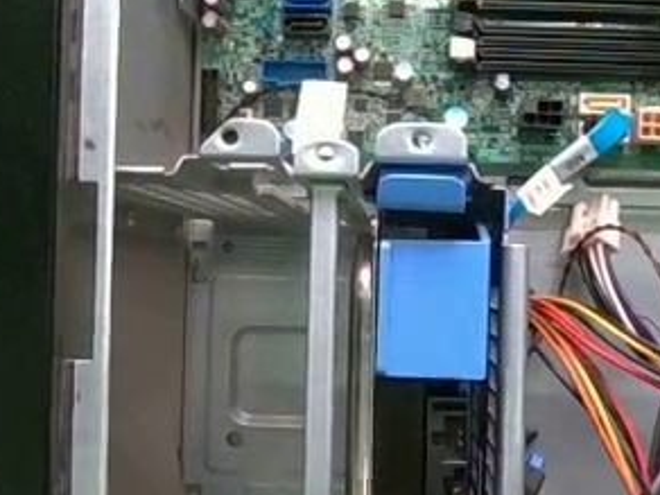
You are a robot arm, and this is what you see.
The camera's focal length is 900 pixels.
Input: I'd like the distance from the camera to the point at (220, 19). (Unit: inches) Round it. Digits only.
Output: 12
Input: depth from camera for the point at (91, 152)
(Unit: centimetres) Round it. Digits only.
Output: 17
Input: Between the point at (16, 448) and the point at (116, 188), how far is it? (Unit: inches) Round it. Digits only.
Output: 3
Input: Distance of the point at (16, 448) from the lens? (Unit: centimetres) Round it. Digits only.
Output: 16
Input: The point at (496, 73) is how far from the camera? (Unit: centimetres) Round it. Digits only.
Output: 31
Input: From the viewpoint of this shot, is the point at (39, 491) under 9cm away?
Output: nope
